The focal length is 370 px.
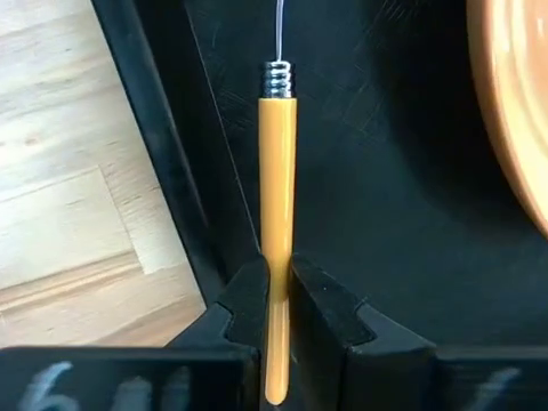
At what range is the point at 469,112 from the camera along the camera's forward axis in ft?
0.44

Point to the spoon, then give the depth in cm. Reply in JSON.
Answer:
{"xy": [276, 217], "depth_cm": 10.0}

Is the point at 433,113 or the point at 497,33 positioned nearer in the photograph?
the point at 497,33

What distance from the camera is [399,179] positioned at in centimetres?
13.8

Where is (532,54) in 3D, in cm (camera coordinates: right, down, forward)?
(8.1, -4.8, 12.2)

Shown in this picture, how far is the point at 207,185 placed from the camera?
0.12m

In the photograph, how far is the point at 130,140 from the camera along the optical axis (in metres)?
0.12

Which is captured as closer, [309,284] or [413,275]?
[309,284]

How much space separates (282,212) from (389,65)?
64mm

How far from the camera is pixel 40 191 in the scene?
0.12 m

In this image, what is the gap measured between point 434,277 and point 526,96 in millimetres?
73

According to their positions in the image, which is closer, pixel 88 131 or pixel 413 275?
pixel 88 131

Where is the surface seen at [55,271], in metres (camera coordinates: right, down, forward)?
(-0.079, 0.024, 0.127)

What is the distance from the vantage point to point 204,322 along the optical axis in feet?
0.21

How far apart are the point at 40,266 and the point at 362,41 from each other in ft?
0.44

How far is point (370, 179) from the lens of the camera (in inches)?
5.37

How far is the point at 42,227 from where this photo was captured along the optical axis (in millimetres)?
122

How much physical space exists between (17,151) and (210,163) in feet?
0.20
